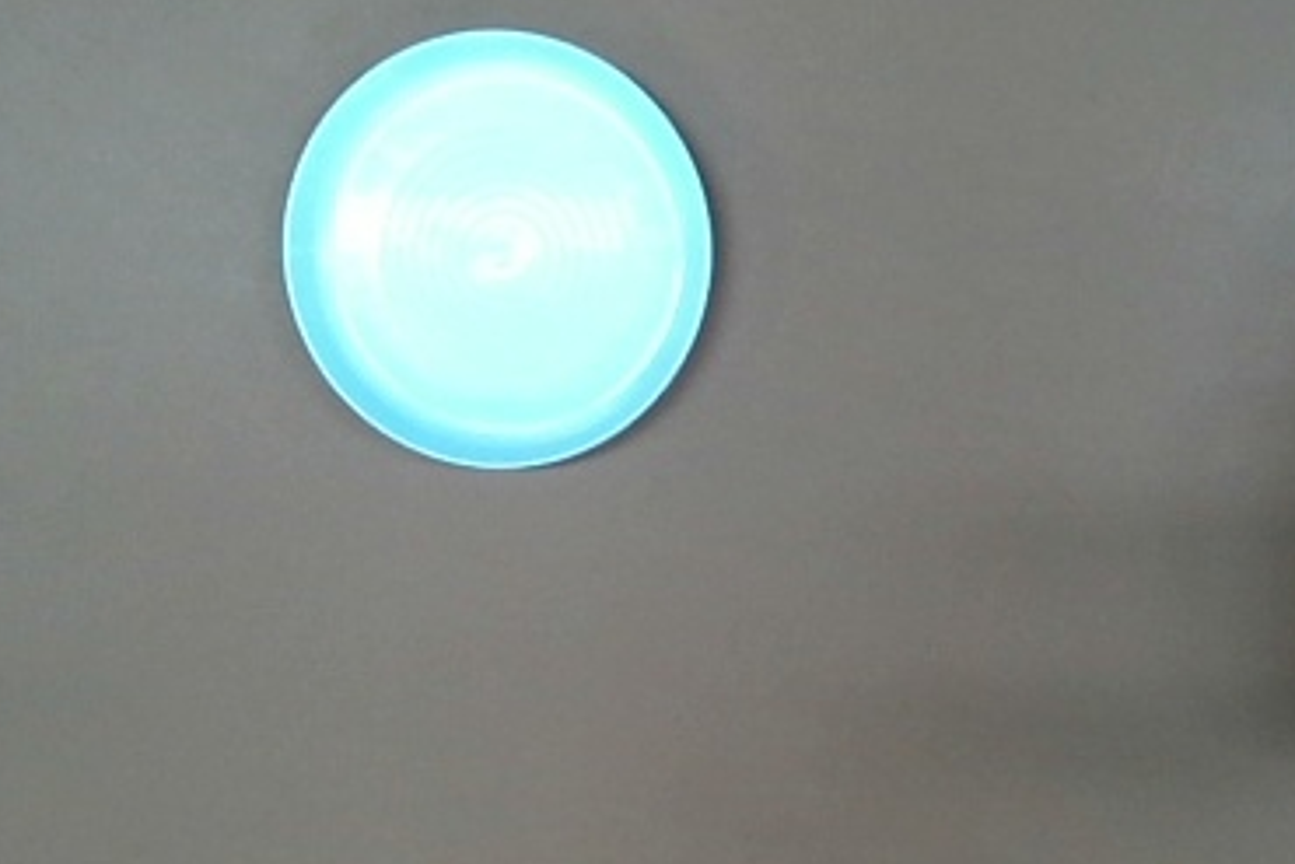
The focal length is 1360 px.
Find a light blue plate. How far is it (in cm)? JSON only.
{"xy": [498, 232], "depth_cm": 59.1}
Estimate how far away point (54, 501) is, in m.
0.622
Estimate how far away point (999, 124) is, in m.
0.585
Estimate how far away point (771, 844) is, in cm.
63.8
